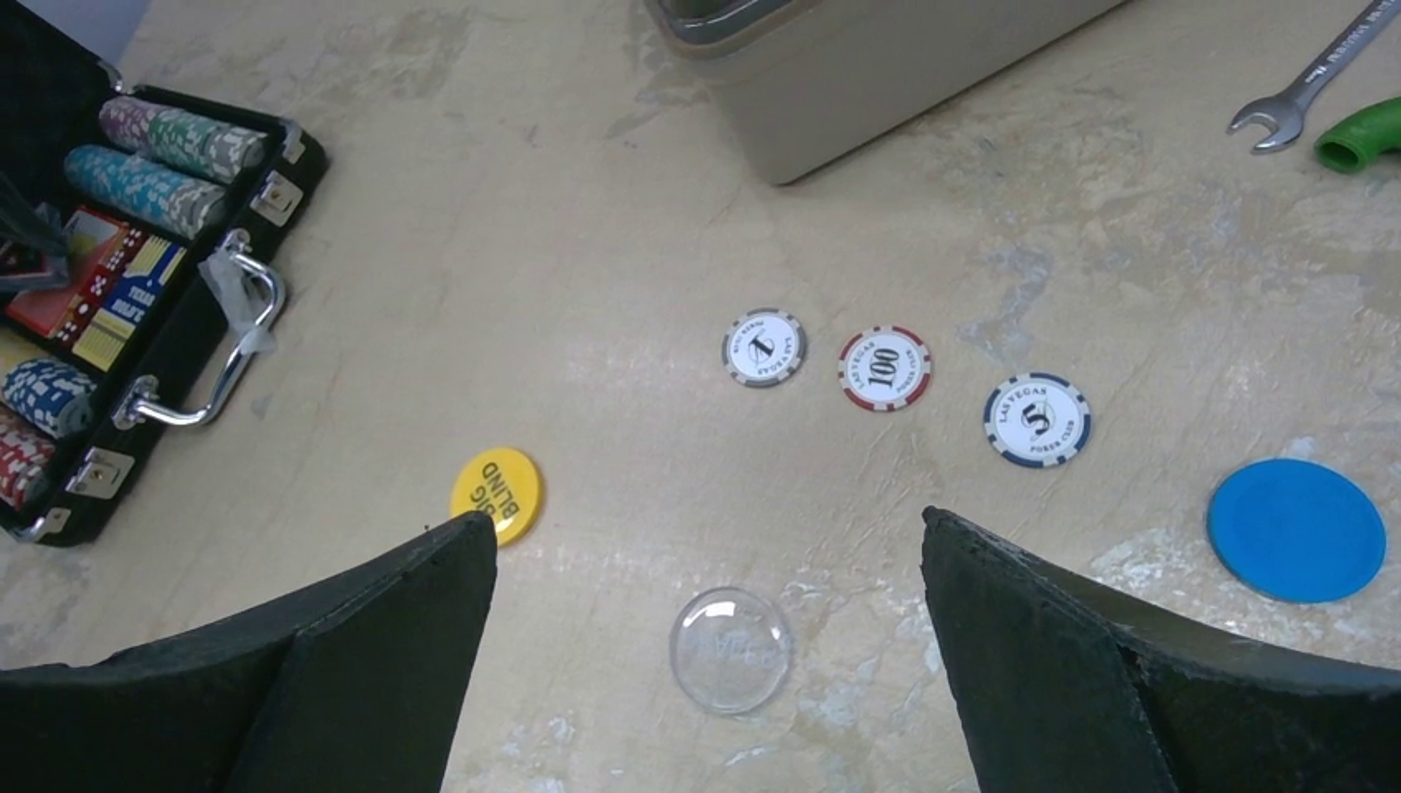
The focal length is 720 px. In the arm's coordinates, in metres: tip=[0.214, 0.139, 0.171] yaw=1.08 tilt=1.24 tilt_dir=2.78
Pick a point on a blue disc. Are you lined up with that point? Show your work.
Blue disc: at (1296, 529)
Where the gripper would land, going straight down: (839, 620)
Offset right in the picture ≈ 0.162 m
Offset up in the picture ≈ 0.024 m
Picture right, in the arm's axes = (cos(yaw), sin(yaw)) = (cos(1.08), sin(1.08)) = (0.471, 0.882)
Picture up, in the arm's axes = (-sin(yaw), cos(yaw)) = (-0.882, 0.471)
Move = offset right · picture right + offset up · picture up = 0.162 · (0.471, 0.882) + 0.024 · (-0.882, 0.471) = (0.055, 0.154) m
Goal = tip + move = (0.214, 0.139) + (0.055, 0.154) = (0.269, 0.293) m
Length of the move = √(0.055² + 0.154²) = 0.164 m
Lined up (within 0.02 m)? 0.164 ≥ 0.02, so no
